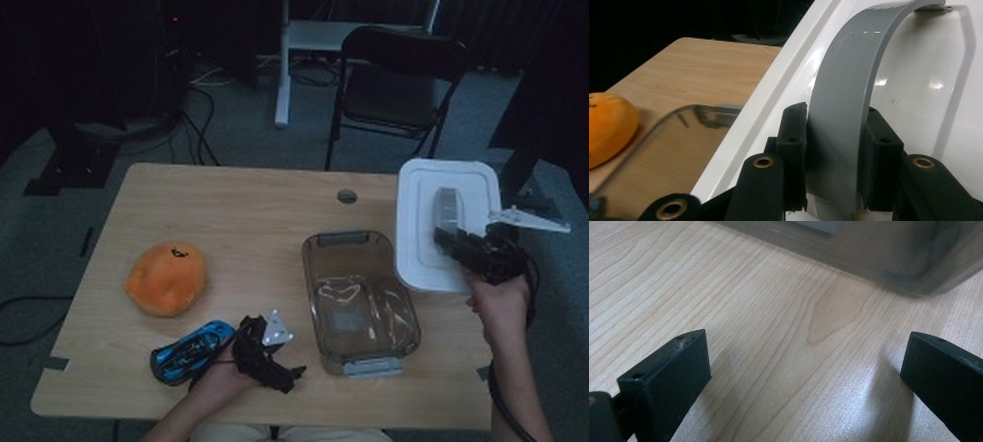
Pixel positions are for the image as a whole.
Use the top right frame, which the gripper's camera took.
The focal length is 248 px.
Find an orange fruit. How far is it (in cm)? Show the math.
Location: (595, 127)
Edges: (602, 93), (602, 163)
Size in the image = 163 − 93 = 70 px
Actual size ≈ 11.8 cm
Depth = focal length × actual size / size in the image = 248 × 11.8 / 70 = 41.8 cm
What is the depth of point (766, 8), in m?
1.50
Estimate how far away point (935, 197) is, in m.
0.06
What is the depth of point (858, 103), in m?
0.08
